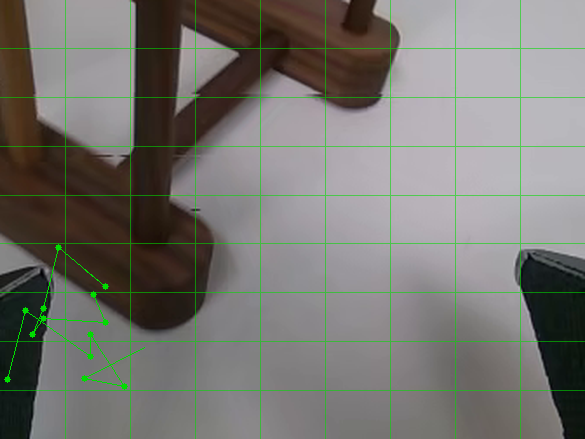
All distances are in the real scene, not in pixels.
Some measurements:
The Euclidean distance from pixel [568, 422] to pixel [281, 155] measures 11.7 cm.
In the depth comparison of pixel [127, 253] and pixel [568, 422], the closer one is pixel [568, 422].
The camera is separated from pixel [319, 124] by 20.8 cm.
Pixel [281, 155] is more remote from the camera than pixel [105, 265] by 5.2 cm.
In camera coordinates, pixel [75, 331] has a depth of 14.7 cm.
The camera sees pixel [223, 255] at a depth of 16.7 cm.
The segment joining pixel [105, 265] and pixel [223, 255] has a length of 3.3 cm.
